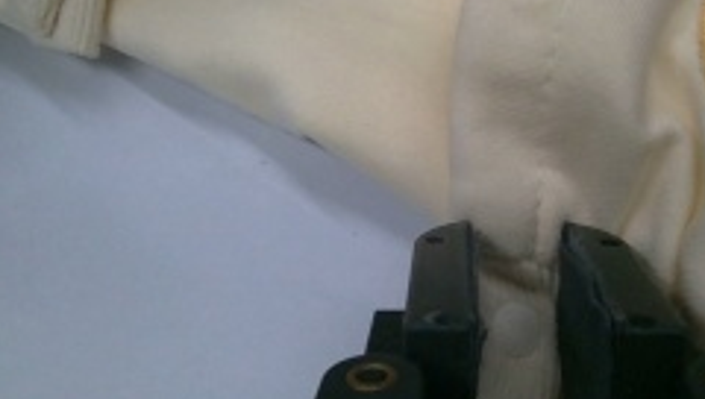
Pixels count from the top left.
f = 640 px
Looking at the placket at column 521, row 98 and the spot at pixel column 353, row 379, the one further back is the placket at column 521, row 98.
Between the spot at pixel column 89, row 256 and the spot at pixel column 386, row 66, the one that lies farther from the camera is the spot at pixel column 89, row 256.
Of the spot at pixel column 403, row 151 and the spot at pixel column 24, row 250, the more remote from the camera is the spot at pixel column 24, row 250.
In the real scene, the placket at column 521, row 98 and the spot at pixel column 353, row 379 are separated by 4.7 cm, point to point.
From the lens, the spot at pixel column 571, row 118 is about 8.7 cm away.
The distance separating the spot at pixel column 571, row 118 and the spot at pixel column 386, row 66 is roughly 3.6 cm.
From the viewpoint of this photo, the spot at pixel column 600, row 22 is 8.5 cm away.
